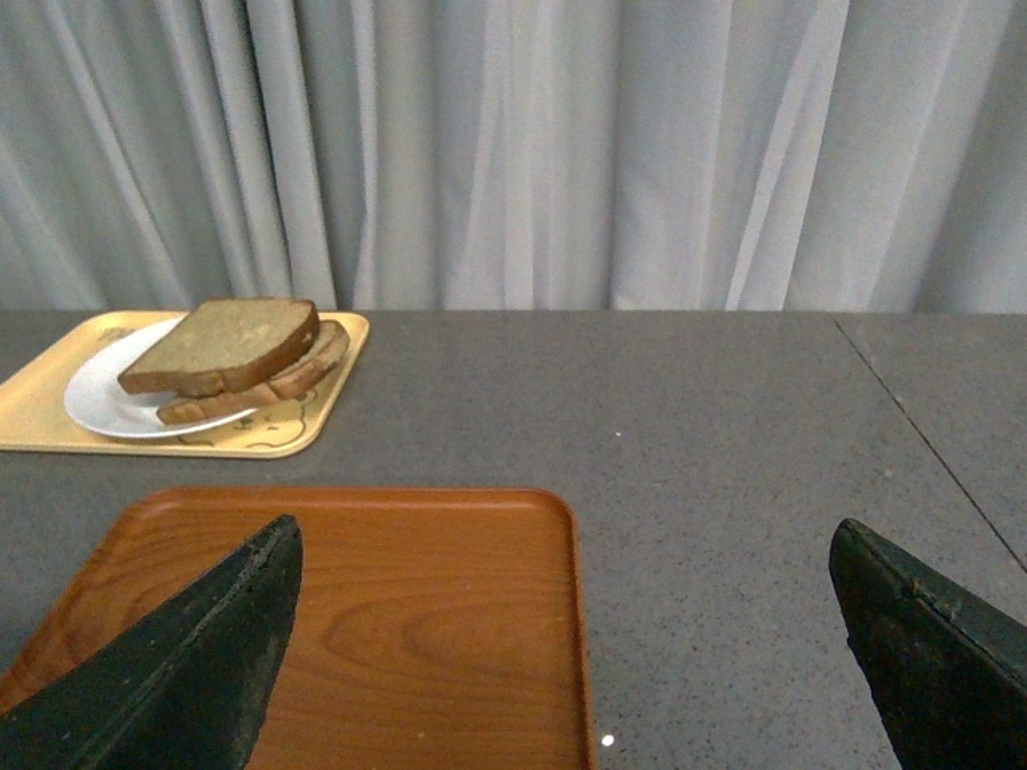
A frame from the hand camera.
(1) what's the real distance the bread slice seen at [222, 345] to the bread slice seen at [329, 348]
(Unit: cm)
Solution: 8.2 cm
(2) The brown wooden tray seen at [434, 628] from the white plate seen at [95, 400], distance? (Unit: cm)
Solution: 38.6 cm
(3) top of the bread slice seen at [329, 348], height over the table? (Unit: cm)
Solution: 5.5 cm
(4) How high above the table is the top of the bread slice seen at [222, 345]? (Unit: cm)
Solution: 7.7 cm
